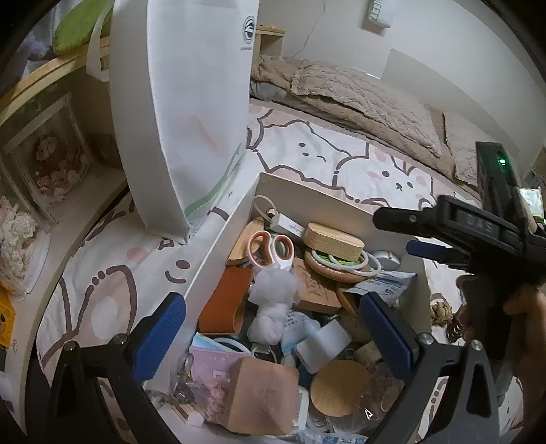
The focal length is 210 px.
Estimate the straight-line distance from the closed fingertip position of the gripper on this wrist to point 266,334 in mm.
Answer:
83

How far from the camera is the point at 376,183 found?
0.501 meters

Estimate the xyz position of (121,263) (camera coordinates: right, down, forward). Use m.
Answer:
(-0.227, 0.044, 0.259)

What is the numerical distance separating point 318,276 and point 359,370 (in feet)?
0.435

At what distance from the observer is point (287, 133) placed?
55.0 cm

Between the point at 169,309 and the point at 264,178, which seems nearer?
the point at 169,309

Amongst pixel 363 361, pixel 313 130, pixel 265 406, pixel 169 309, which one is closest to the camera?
pixel 169 309

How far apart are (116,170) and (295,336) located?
44.7 cm

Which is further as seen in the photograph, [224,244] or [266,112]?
[266,112]

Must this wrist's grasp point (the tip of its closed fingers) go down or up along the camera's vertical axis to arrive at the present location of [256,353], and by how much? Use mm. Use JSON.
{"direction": "down", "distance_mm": 89}

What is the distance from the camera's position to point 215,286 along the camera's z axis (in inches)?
9.68

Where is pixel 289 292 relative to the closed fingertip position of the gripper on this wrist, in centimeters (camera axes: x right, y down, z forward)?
(2.0, 2.5, 8.0)

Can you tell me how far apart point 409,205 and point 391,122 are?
391mm

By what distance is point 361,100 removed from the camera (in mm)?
604

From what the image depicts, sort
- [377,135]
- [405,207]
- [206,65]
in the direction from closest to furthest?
[206,65] → [405,207] → [377,135]

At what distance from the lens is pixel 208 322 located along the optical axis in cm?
20.6

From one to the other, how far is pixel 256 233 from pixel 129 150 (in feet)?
0.634

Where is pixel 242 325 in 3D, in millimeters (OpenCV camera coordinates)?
(-31, 98, 211)

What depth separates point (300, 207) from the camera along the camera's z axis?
11.54 inches

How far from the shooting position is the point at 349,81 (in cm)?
59.4

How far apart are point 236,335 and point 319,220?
0.192 m

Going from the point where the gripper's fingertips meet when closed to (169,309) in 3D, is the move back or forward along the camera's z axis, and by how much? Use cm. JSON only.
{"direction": "back", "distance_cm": 4.2}

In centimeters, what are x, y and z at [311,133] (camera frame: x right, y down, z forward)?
(12.3, -30.1, 56.9)

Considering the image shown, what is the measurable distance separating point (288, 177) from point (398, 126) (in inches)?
22.52

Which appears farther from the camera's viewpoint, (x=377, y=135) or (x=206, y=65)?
(x=377, y=135)

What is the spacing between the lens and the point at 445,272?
361 millimetres

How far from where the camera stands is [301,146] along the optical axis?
1.712 feet
